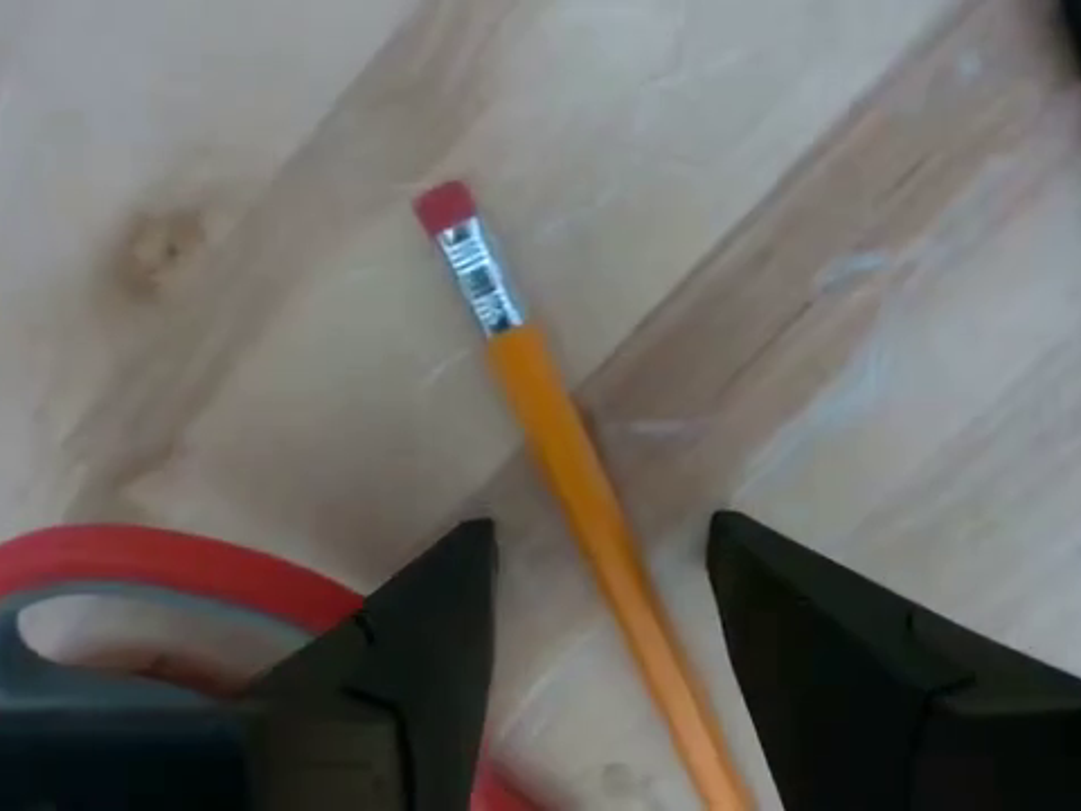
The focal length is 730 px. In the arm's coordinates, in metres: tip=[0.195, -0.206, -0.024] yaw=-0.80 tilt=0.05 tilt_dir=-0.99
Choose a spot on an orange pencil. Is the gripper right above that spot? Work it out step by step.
Orange pencil: pixel (559, 451)
Going straight down, the gripper lands at: (598, 540)
Gap right in the picture ≈ -0.007 m
Gap up in the picture ≈ 0.021 m
Picture right, in the arm's axes = (cos(yaw), sin(yaw)) = (cos(-0.80), sin(-0.80)) = (0.697, -0.717)
Picture up, in the arm's axes = (-sin(yaw), cos(yaw)) = (0.717, 0.697)
Move = gap right * picture right + gap up * picture up = -0.007 * (0.697, -0.717) + 0.021 * (0.717, 0.697) = (0.010, 0.020) m
New position = tip + move = (0.195, -0.206) + (0.010, 0.020) = (0.205, -0.186) m
Length of the move = sqrt(0.010^2 + 0.020^2) = 0.022 m
Lined up (within 0.02 m)? 0.022 >= 0.02, so no
